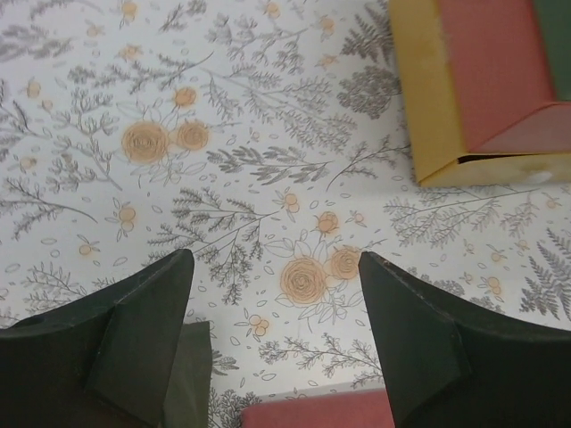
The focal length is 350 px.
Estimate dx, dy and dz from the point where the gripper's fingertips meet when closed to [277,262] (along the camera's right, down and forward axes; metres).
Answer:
(0.000, 0.021, 0.149)

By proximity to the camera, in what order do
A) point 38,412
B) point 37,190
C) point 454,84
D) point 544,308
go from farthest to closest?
point 544,308 > point 37,190 > point 454,84 > point 38,412

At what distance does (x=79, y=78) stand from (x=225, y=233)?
192 millimetres

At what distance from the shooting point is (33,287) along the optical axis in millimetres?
269

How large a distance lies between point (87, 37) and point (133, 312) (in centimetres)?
32.8

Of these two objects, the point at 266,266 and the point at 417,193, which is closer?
the point at 266,266

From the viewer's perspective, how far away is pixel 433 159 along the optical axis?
0.968 ft

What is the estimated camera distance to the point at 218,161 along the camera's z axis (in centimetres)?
31.0

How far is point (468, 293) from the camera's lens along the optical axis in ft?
1.033

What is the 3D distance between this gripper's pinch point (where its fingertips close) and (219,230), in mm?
156

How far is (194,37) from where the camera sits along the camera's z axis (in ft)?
1.097

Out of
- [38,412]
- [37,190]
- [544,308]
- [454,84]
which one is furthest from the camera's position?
[544,308]

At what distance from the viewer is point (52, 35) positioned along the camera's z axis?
0.316 m

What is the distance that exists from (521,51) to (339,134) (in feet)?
0.513

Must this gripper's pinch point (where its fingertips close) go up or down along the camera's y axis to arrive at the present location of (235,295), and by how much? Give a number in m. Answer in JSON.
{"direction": "down", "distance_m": 0.046}

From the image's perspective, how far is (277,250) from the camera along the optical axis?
30.1cm

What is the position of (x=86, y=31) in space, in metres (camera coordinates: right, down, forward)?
(-0.178, -0.172, 0.321)

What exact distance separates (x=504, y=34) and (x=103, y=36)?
1.069 ft

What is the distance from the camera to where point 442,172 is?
285 mm

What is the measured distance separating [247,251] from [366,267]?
0.167 meters

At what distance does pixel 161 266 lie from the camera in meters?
0.122

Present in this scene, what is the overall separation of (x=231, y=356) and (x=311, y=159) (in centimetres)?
18.3

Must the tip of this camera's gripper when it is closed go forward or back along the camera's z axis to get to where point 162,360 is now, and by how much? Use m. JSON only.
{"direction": "back", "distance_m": 0.035}

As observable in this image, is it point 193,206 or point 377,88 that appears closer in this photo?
point 193,206

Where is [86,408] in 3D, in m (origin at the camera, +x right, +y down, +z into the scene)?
(-0.040, 0.040, 0.072)

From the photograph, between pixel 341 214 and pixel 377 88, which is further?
pixel 377 88

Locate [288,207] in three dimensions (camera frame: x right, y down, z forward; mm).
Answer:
(9, -9, 310)
